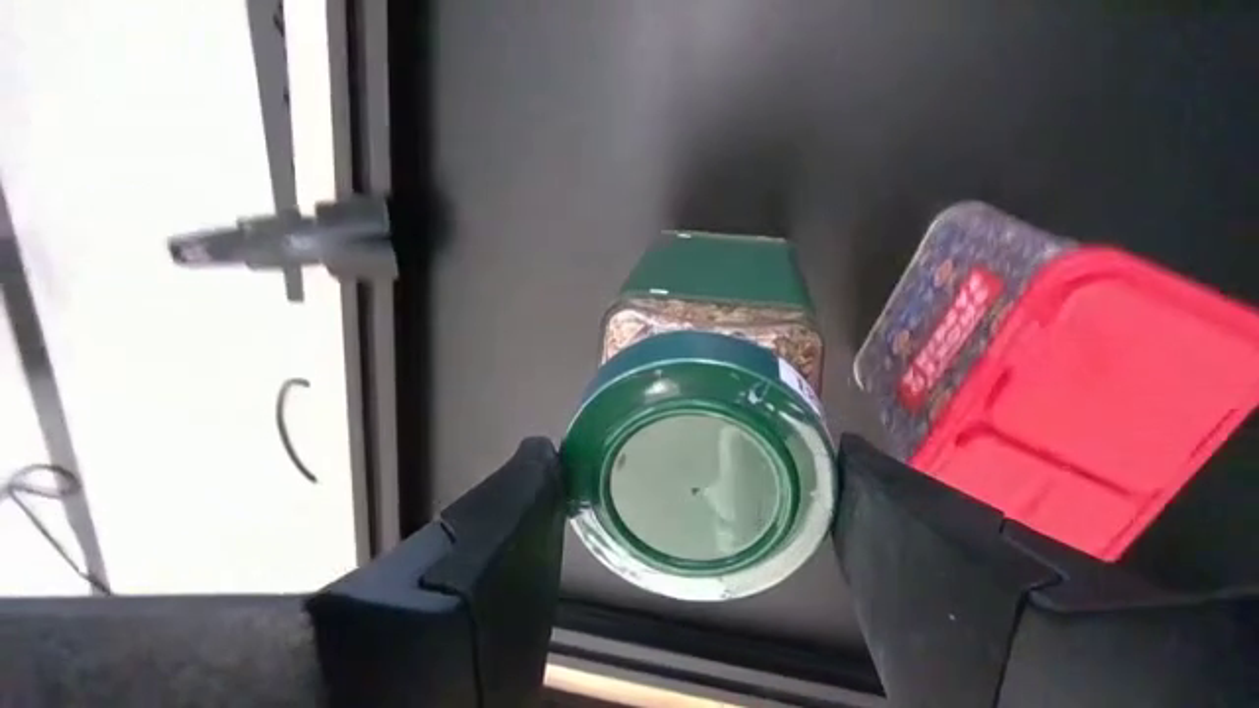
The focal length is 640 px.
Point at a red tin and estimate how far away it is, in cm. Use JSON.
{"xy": [1073, 384], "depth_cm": 12.7}
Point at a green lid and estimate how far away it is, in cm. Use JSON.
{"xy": [701, 482], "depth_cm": 9.4}
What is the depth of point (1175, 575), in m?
0.23
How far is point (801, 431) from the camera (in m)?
0.09
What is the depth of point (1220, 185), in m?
0.19
